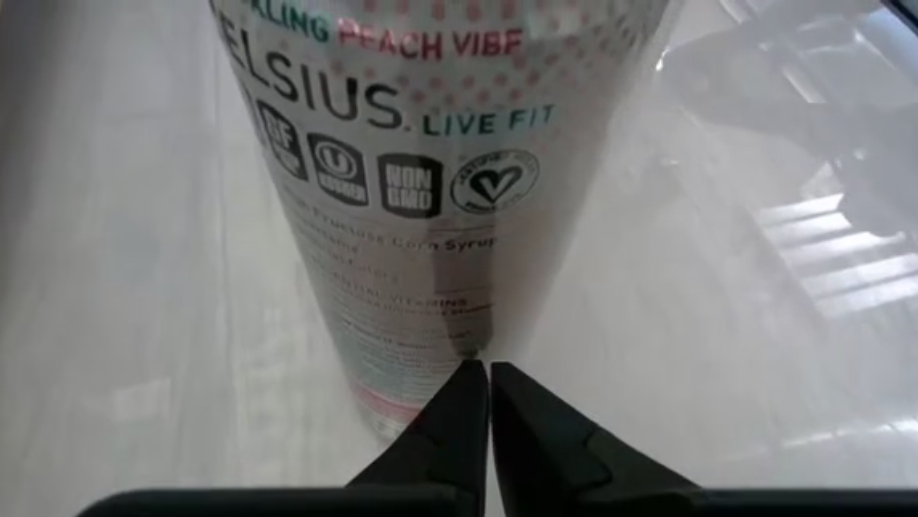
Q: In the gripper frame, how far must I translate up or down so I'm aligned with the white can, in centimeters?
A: up by 5.5 cm
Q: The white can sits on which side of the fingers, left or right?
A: left
